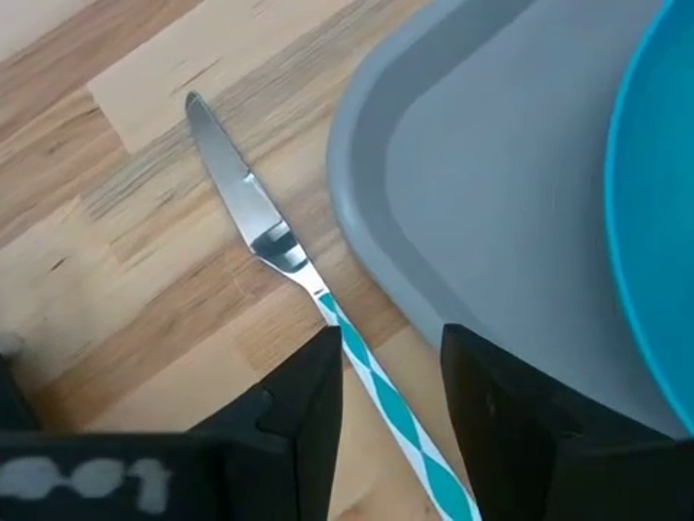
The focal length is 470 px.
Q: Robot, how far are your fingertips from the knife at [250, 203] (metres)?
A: 0.117 metres.
